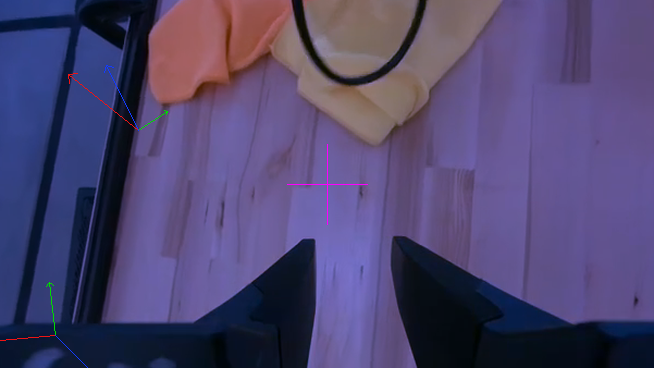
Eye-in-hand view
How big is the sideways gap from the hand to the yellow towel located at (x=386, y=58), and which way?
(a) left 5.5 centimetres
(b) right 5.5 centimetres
(b)

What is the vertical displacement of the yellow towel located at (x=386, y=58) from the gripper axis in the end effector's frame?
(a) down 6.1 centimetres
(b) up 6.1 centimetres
(b)

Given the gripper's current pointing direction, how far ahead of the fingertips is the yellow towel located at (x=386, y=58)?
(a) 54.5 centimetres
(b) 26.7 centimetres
(b)

